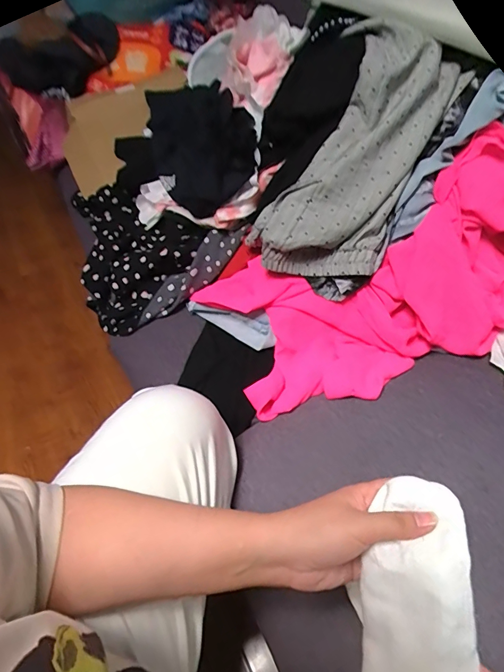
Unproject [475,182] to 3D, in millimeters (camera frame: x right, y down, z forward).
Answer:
(319, -220, 571)

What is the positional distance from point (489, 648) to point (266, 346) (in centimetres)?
47.0

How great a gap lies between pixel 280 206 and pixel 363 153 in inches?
5.41

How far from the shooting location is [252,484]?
554 millimetres

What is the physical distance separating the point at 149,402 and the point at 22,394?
830 millimetres

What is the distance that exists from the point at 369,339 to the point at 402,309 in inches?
2.88

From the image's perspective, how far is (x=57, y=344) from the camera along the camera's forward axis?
1.26 meters

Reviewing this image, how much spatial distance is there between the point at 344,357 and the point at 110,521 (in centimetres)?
44.0

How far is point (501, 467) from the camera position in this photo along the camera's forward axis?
543 millimetres

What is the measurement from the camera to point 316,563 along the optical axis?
31.8 centimetres

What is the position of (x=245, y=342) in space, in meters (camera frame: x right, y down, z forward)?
(-0.012, 0.011, 0.696)

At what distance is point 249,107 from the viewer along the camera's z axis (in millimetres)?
692

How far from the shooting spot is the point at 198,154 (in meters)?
0.74

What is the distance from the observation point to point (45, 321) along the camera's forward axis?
51.91 inches

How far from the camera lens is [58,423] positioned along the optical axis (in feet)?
3.67

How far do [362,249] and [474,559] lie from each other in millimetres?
434

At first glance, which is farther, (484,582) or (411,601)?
(484,582)

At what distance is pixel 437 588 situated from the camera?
0.975ft

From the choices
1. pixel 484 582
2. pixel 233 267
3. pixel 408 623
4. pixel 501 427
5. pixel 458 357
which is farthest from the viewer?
pixel 233 267

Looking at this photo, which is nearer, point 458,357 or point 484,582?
point 484,582

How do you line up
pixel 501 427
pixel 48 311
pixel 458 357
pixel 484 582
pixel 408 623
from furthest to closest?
pixel 48 311
pixel 458 357
pixel 501 427
pixel 484 582
pixel 408 623

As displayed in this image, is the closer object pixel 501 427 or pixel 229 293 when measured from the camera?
pixel 501 427

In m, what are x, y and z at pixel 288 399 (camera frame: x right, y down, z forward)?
(0.059, 0.102, 0.643)
